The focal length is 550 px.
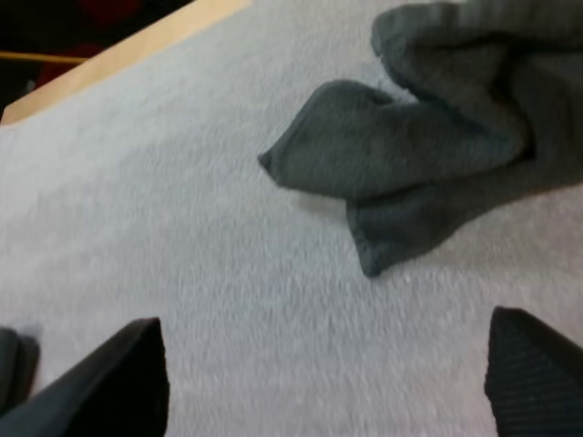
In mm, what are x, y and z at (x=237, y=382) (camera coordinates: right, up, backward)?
(-45, -116, -415)

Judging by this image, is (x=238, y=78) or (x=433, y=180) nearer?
(x=433, y=180)

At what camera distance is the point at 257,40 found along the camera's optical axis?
555mm

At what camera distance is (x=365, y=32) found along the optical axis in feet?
1.548

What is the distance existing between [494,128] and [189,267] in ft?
0.949

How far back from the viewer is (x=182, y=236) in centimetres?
51.6

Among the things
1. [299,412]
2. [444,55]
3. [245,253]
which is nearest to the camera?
[444,55]

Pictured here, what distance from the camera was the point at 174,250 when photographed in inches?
20.29

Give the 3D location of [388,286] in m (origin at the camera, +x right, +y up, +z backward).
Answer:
(0.060, -0.040, -0.370)

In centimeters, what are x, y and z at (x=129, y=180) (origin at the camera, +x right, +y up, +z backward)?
(-18.2, 5.0, -60.2)

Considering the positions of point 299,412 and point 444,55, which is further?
point 299,412

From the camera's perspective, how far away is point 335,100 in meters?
0.383

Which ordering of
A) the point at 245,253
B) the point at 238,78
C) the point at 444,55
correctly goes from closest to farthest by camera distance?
the point at 444,55 < the point at 245,253 < the point at 238,78

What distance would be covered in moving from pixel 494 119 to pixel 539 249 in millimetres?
80

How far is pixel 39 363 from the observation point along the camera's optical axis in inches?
22.42

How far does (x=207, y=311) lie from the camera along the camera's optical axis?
46.1cm

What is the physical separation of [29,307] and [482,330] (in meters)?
0.511

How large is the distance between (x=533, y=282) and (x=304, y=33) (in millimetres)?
318

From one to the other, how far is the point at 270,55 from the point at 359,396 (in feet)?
1.098

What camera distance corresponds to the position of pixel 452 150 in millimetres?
331

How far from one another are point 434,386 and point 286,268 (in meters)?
0.148

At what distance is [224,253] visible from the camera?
474 mm
